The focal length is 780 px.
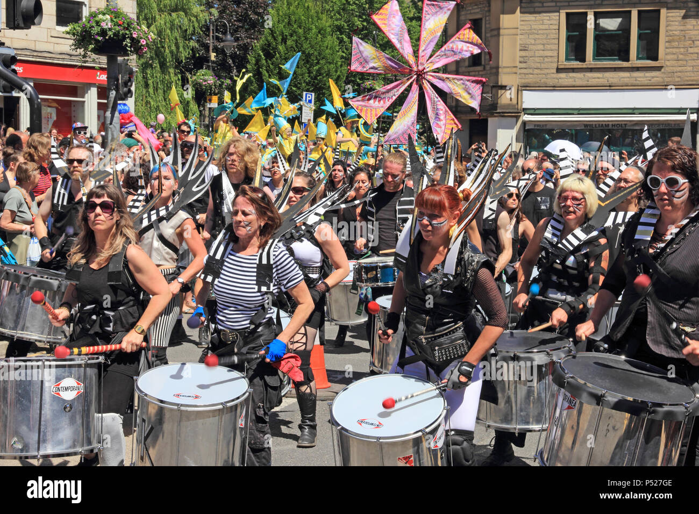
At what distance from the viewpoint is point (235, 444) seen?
146 inches

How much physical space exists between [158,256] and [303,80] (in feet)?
106

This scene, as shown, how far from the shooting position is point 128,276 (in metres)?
4.39

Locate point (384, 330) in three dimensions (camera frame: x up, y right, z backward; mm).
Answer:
(-395, 187, -4203)

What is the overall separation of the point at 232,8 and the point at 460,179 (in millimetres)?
38542

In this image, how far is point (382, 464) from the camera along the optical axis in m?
3.34

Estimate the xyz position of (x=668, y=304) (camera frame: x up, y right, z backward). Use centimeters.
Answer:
(-22, 150, -368)

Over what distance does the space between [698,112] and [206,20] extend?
2116cm

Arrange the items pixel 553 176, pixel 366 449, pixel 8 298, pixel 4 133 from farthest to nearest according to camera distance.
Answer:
1. pixel 4 133
2. pixel 553 176
3. pixel 8 298
4. pixel 366 449

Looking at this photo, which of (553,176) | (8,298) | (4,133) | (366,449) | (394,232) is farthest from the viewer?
(4,133)

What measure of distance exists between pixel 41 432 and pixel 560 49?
30.3m

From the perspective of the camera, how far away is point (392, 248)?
757cm

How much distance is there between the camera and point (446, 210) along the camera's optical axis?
13.0 feet

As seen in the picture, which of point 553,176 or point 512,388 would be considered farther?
point 553,176

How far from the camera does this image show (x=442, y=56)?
9.84m

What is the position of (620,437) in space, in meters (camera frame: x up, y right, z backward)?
(-0.77, 1.16, -3.33)

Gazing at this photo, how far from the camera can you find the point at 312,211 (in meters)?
5.97

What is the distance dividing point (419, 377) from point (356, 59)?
6989mm

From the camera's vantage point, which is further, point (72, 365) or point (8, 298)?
point (8, 298)

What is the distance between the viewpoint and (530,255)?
5457 mm

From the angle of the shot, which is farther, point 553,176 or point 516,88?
point 516,88

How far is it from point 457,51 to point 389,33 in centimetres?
91

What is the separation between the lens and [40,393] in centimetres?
385
